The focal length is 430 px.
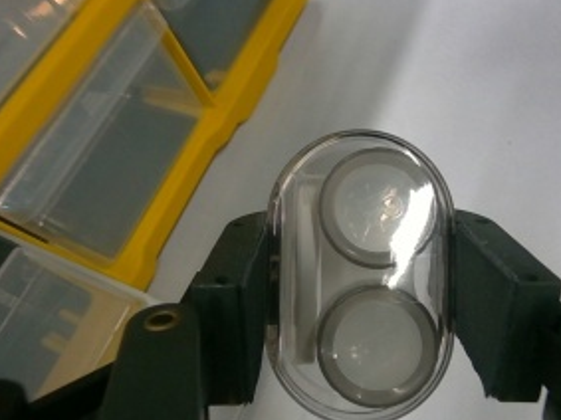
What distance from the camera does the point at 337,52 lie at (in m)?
0.300

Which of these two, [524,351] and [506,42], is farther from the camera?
[506,42]

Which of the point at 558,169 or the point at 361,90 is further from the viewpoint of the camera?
the point at 361,90

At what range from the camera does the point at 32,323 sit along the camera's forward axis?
8.09 inches

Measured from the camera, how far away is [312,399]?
0.081m

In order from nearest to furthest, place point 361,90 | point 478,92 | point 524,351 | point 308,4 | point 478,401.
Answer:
point 524,351
point 478,401
point 478,92
point 361,90
point 308,4

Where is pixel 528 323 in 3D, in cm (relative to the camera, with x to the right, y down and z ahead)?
(3.8, 1.7, 6.2)

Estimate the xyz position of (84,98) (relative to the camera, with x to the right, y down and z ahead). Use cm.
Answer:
(-8.3, -4.8, 19.1)

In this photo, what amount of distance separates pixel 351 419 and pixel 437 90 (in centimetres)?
23.1

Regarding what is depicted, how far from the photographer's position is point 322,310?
0.265 feet

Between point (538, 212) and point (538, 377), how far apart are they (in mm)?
174

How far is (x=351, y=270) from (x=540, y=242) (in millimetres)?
169

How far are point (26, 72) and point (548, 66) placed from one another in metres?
0.272

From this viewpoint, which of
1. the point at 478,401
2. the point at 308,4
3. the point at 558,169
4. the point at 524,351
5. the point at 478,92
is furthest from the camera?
the point at 308,4

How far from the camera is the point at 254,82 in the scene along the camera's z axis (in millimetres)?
288

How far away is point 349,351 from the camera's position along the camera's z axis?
0.079m

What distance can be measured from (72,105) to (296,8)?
18.7cm

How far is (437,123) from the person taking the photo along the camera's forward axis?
0.251 m

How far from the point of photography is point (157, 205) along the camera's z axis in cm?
25.5

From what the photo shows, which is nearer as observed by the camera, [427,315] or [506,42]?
[427,315]

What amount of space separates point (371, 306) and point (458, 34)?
26.0 cm

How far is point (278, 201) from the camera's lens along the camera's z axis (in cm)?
8.5

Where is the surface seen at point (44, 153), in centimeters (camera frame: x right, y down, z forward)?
(-9.5, -2.3, 18.3)
